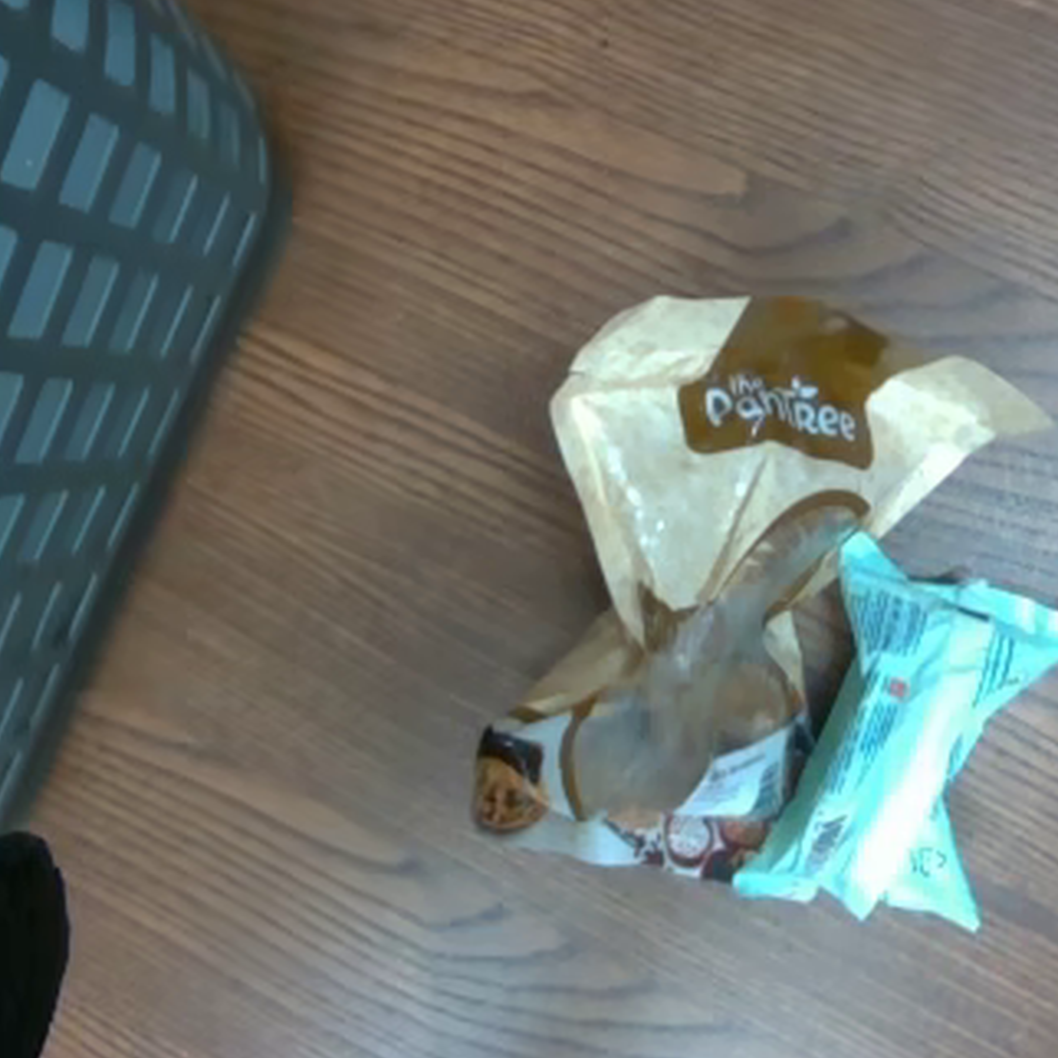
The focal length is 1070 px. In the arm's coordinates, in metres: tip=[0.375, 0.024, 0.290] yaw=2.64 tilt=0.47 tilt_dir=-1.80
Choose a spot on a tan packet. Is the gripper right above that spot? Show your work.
Tan packet: at (763, 432)
Going straight down, the gripper lands at: (709, 637)
Offset right in the image ≈ 0.014 m
Offset up in the image ≈ 0.059 m
Image right, in the arm's axes = (cos(yaw), sin(yaw)) = (cos(2.64), sin(2.64)) = (-0.877, 0.481)
Image up, in the arm's axes = (-sin(yaw), cos(yaw)) = (-0.481, -0.877)
Move = offset right · image right + offset up · image up = 0.014 · (-0.877, 0.481) + 0.059 · (-0.481, -0.877) = (-0.041, -0.045) m
Target = tip + move = (0.375, 0.024) + (-0.041, -0.045) = (0.334, -0.021) m
Distance to move = √((-0.041)² + (-0.045)²) = 0.061 m
Lined up (within 0.02 m)? 0.061 ≥ 0.02, so no
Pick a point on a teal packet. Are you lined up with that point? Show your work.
Teal packet: at (954, 639)
Going straight down, the gripper lands at: (709, 637)
Offset right in the image ≈ 0.074 m
Offset up in the image ≈ -0.003 m
Image right, in the arm's axes = (cos(yaw), sin(yaw)) = (cos(2.64), sin(2.64)) = (-0.877, 0.481)
Image up, in the arm's axes = (-sin(yaw), cos(yaw)) = (-0.481, -0.877)
Move = offset right · image right + offset up · image up = 0.074 · (-0.877, 0.481) + (-0.003) · (-0.481, -0.877) = (-0.063, 0.038) m
Target = tip + move = (0.375, 0.024) + (-0.063, 0.038) = (0.312, 0.062) m
Distance to move = √((-0.063)² + 0.038²) = 0.074 m
Lined up (within 0.02 m)? 0.074 ≥ 0.02, so no
